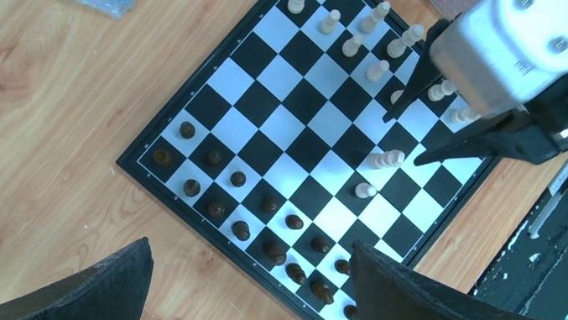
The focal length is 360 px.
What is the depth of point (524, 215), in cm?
43.8
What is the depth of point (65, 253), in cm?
38.0
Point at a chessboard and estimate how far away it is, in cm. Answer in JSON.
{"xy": [248, 154], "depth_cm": 37.7}
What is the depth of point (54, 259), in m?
0.379
